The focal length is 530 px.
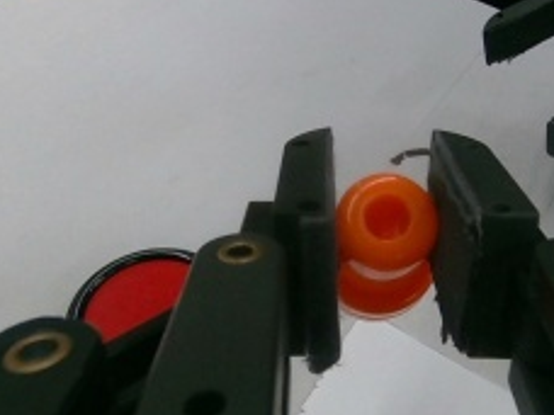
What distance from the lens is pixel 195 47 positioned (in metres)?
0.370

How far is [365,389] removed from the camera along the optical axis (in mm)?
212

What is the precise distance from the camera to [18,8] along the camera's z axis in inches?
15.11

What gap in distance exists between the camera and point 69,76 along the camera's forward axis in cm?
33.7

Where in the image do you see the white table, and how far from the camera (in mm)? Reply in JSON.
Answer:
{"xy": [13, 141], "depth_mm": 295}

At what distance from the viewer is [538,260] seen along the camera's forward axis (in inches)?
2.85

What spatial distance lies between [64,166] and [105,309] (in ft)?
0.331

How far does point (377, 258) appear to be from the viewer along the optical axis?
3.92 inches

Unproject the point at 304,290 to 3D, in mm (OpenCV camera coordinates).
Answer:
(5, 13, 85)

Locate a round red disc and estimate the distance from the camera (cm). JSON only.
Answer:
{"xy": [137, 292], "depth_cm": 22.3}

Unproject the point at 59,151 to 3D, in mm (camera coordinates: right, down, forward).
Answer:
(-113, -29, 293)

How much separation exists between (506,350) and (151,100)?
0.282 meters

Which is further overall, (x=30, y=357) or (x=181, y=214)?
(x=181, y=214)

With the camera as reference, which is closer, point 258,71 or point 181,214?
point 181,214

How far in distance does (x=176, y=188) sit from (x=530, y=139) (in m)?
0.229

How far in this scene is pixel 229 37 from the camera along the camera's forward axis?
0.384 metres

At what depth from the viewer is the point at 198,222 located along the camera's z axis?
26.7 cm

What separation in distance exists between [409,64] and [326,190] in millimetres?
321

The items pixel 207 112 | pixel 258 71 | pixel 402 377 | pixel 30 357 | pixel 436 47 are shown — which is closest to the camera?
pixel 30 357
